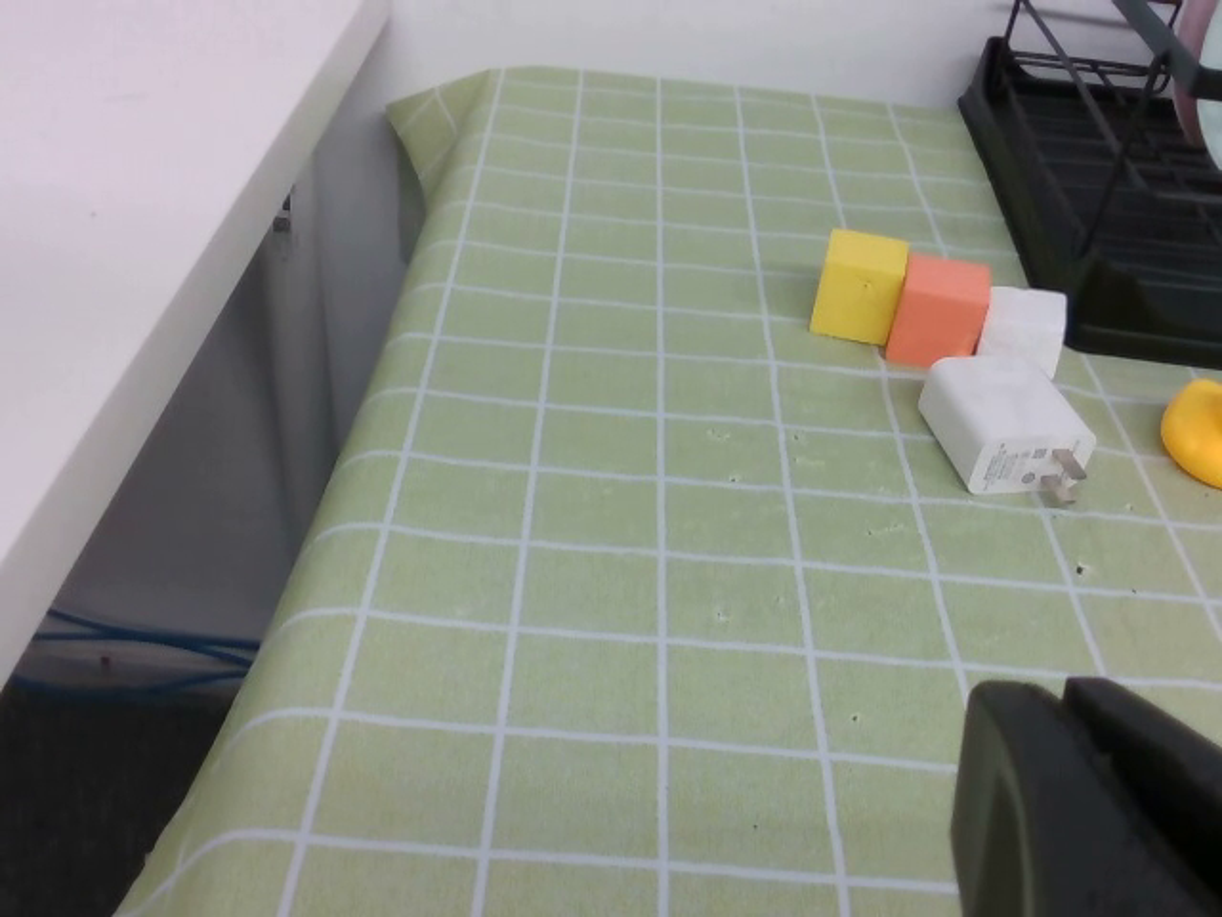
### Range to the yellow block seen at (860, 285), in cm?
50.8cm.

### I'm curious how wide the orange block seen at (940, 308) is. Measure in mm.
37mm.

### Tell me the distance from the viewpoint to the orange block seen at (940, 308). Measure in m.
0.494m.

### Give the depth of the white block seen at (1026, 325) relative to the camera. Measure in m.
0.496m.

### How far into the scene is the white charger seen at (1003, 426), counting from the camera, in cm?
43.6cm.

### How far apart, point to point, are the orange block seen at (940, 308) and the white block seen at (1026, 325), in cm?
3.8cm.

